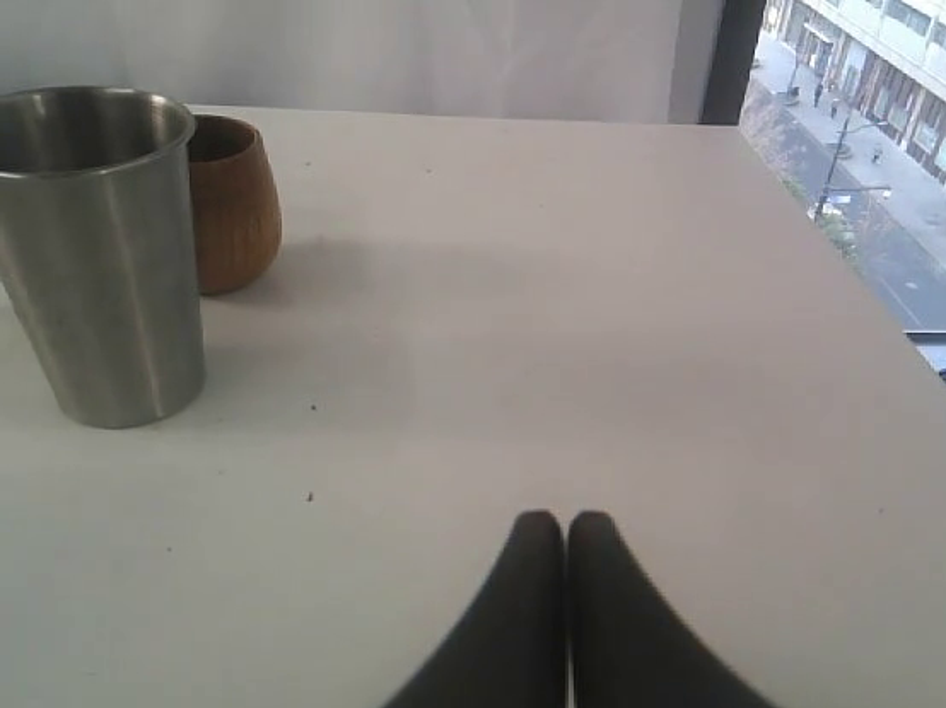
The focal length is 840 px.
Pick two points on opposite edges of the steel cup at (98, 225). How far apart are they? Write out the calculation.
Physical size ≈ 14.9 cm
Opposite edges: (92, 88), (107, 427)
Size in the image = sqrt((107 - 92)^2 + (427 - 88)^2) = 339 px
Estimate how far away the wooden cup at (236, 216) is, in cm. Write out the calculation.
Physical size ≈ 9.4 cm
Opposite edges: (228, 119), (242, 287)
Size in the image = sqrt((242 - 228)^2 + (287 - 119)^2) = 169 px
Depth = focal length * physical size / size in the image = 840 * 9.4 / 169 = 46.7 cm
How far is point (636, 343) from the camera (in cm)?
49.4
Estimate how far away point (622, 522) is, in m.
0.37
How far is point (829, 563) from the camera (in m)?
0.36
